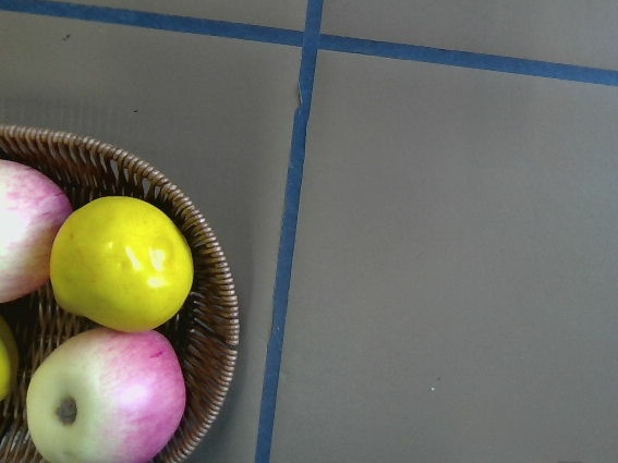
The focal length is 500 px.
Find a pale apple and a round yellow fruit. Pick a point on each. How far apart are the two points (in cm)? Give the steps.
Pale apple: pixel (107, 394), depth ≈ 26.6 cm
Round yellow fruit: pixel (122, 264), depth ≈ 26.3 cm
Offset in the image plane ≈ 7.0 cm
Depth offset = 26.6 - 26.3 = 0.3 cm
Distance = √(offset in the image plane² + depth offset²) = √(7.0² + 0.3²) = 7.0 cm
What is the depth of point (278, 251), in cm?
34.4
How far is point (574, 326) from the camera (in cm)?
35.2
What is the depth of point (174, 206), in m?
0.30
